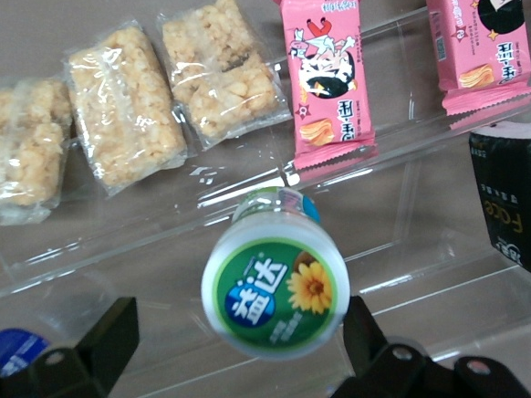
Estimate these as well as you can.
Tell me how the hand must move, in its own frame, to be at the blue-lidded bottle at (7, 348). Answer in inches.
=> Left: 5.4 inches; down: 1.9 inches; forward: 1.4 inches
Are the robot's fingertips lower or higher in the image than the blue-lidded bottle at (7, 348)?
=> Higher
